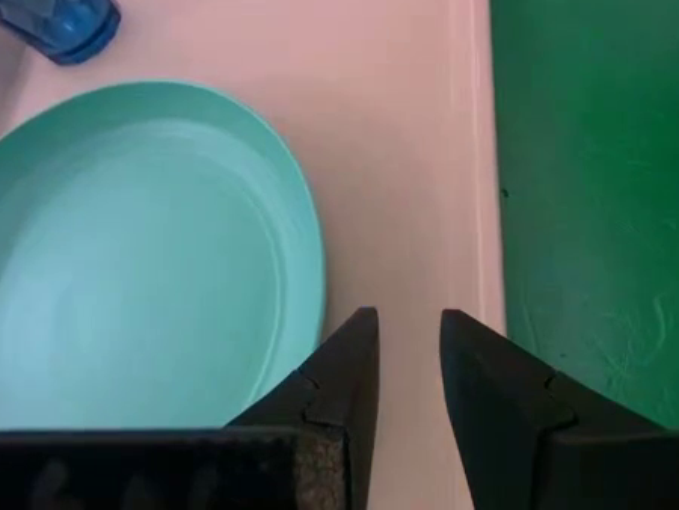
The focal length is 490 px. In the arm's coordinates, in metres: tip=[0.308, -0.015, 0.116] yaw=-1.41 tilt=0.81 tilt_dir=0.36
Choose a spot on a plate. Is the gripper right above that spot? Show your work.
Plate: pixel (106, 299)
Where the gripper would land: (449, 404)
Gap right in the picture: about -0.193 m
Gap up in the picture: about 0.063 m
Picture right, in the arm's axes = (cos(yaw), sin(yaw)) = (cos(-1.41), sin(-1.41)) = (0.160, -0.987)
Picture up, in the arm's axes = (-sin(yaw), cos(yaw)) = (0.987, 0.160)
Move = gap right * picture right + gap up * picture up = -0.193 * (0.160, -0.987) + 0.063 * (0.987, 0.160) = (0.031, 0.201) m
New position = tip + move = (0.308, -0.015) + (0.031, 0.201) = (0.339, 0.186) m
Distance to move = sqrt(0.031^2 + 0.201^2) = 0.203 m
Lined up (within 0.02 m)? 0.203 >= 0.02, so no
